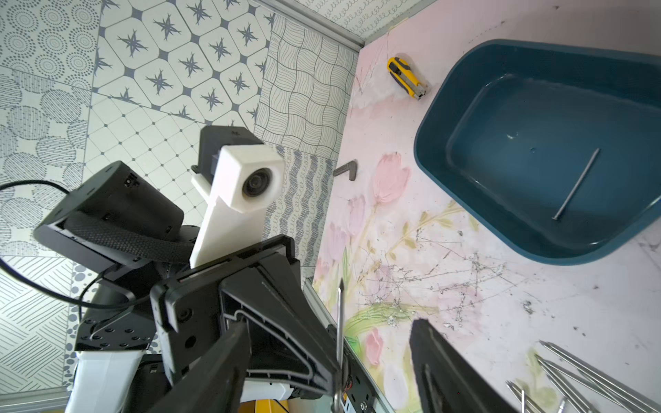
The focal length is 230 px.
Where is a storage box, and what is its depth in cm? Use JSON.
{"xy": [438, 118], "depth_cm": 34.8}
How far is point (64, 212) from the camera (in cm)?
15.4
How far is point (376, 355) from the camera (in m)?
0.463
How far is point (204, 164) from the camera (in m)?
0.136
